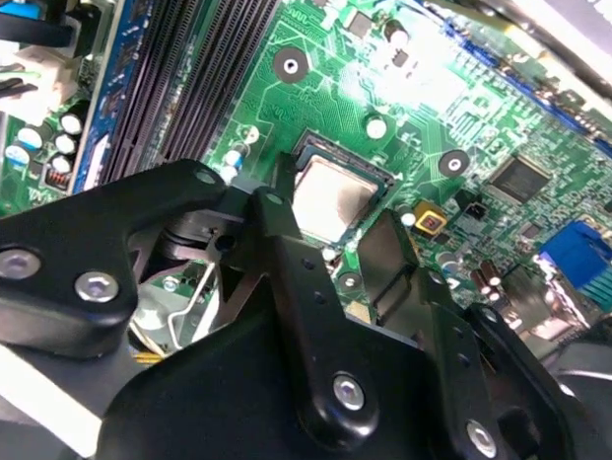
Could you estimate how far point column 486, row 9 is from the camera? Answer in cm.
About 7.9cm.
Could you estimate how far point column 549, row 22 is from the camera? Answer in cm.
About 6.2cm.
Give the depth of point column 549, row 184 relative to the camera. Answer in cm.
About 16.3cm.
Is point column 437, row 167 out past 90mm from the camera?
Yes.
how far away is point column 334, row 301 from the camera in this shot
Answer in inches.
About 3.2in.
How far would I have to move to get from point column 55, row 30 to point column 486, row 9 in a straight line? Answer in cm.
About 10.3cm.
